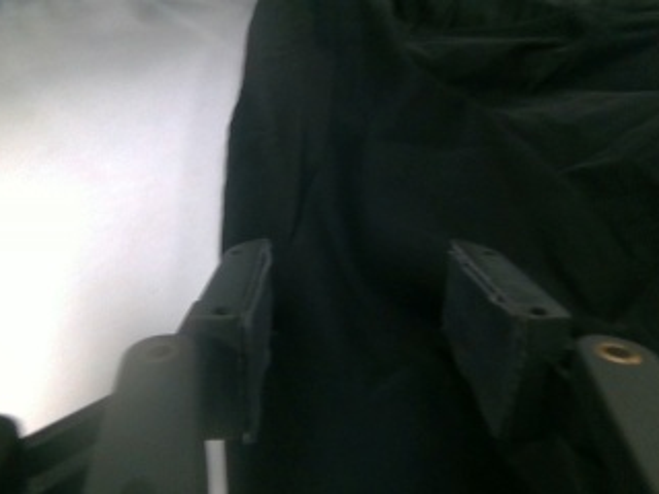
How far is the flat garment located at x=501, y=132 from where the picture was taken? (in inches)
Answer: 7.3 inches
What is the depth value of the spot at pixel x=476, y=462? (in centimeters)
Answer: 10.3 centimeters
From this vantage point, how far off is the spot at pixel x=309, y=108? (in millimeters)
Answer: 193 millimeters
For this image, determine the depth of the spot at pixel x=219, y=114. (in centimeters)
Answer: 18.9 centimeters
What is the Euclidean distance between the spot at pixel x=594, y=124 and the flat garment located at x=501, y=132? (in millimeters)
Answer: 40 millimeters
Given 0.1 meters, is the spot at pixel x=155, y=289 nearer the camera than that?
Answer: no
